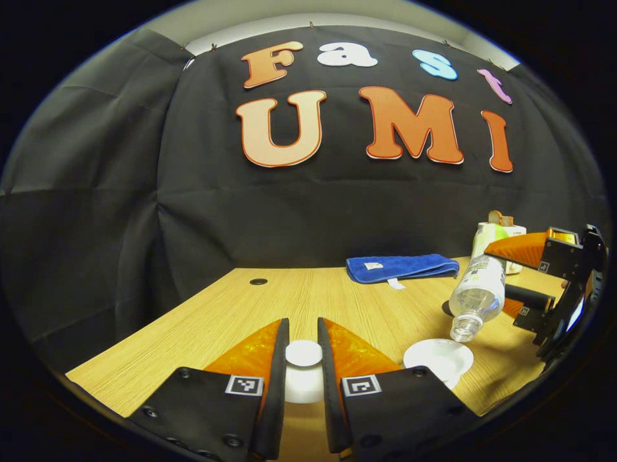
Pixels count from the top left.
### What is the distance between the camera and the wooden table at (275,301) (centimeters)?
48.5 cm

### Camera-to-folded blue towel at (403,266) range (centimeters)?
59.9 cm

### quick check: the white teacup lid at (303,356) or the spot at pixel (389,201) closer to cam?
The white teacup lid at (303,356)

### For this image, determine the depth of the spot at pixel (440,226). Give it in centimeters.
62.0 cm

### need distance the wooden table at (275,301) to the white teacup lid at (303,356)
Give it in centimeters.
41.7 cm

### So how far away from us is the spot at pixel (252,191) in this picture (centimeters)?
69.9 cm

### Guess how far the spot at pixel (319,94) is from the lens. Give it in centimeters.
57.9 cm

### Give the depth of the spot at pixel (311,213) relative to the camera. Give it in centimeters.
69.4 cm

